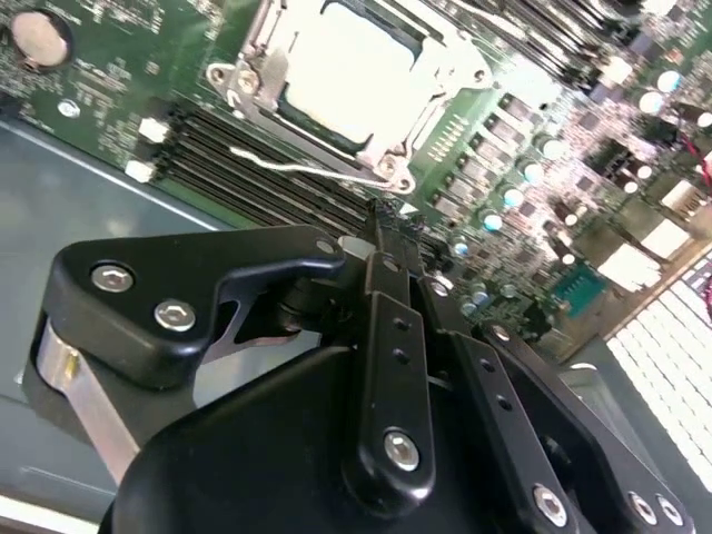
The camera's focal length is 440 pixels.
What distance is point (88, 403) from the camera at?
2.8 inches.

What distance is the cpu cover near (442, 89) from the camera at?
7.2 inches.

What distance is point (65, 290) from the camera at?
2.7 inches.

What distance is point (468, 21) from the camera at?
6.8 inches.

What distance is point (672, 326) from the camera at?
7.2 inches.

